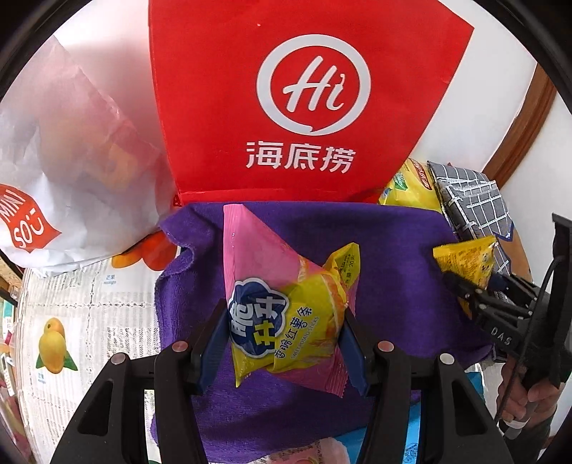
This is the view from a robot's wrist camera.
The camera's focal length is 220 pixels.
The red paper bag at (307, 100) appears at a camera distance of 13.1 centimetres.
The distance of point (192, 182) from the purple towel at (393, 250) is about 23.0 centimetres.
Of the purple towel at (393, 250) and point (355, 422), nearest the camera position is point (355, 422).
